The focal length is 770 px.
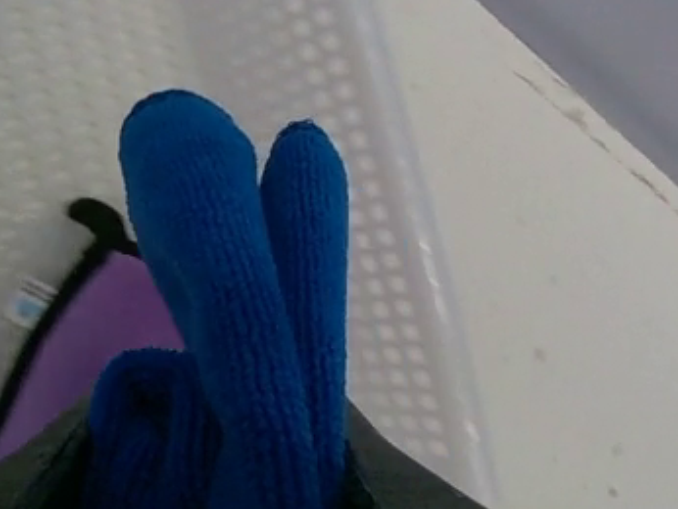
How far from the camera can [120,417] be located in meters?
0.110

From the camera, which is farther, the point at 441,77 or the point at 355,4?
the point at 441,77

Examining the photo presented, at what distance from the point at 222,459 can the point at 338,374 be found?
0.066 ft

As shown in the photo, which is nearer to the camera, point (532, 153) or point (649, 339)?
point (532, 153)

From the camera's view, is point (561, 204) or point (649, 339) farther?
point (649, 339)

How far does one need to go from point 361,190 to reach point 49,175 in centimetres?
14.0

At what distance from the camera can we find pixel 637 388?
1.702ft

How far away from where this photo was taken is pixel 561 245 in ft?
1.612

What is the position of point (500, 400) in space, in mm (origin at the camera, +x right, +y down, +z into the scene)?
(94, 86, 463)

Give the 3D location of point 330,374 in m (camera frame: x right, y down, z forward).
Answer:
(-0.001, 0.016, 0.104)

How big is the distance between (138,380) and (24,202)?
0.805 ft

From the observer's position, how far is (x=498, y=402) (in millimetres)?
462

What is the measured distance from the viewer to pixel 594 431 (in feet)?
1.635

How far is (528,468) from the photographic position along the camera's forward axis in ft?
1.544

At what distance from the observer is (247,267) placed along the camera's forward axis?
10.0cm

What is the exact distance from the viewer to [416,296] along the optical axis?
32.2 centimetres

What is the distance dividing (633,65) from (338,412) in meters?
0.438
